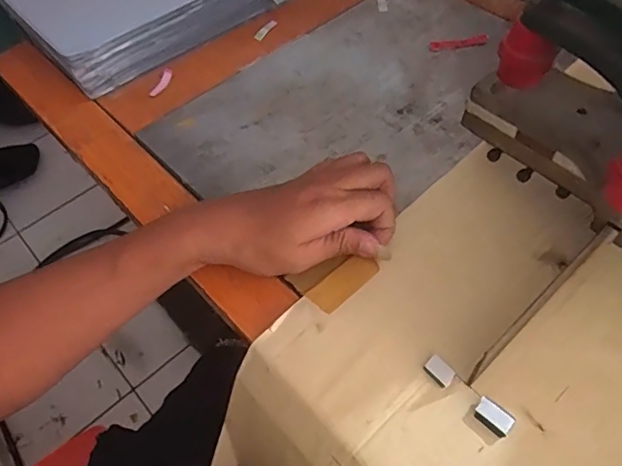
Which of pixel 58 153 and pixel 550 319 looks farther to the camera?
pixel 58 153

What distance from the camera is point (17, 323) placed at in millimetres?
373

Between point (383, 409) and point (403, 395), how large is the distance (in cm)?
1.6

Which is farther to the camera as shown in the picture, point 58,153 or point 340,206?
point 58,153

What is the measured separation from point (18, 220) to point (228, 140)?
50.14 inches

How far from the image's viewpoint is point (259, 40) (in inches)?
23.00

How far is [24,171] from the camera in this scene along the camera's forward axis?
1.610m

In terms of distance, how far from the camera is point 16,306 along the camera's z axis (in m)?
0.377

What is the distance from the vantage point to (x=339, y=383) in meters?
0.358

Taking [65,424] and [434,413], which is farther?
[65,424]

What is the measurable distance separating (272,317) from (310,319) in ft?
0.094

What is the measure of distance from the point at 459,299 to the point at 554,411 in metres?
0.094

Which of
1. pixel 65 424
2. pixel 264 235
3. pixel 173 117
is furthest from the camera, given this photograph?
pixel 65 424

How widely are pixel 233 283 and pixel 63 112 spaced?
274 millimetres

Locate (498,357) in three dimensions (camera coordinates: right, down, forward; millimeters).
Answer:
(128, 85, 363)

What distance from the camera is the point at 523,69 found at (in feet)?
1.231

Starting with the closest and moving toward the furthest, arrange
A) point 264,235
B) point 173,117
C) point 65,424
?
1. point 264,235
2. point 173,117
3. point 65,424

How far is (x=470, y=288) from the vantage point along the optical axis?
39.3 cm

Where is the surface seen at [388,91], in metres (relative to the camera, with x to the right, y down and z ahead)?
(0.078, -0.142, 0.532)

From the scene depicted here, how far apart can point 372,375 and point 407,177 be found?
18.1 cm

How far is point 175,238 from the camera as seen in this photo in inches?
15.19

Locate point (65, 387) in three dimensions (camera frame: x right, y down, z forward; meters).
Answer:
(-0.560, 0.354, 1.212)

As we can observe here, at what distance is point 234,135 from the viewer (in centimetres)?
50.1
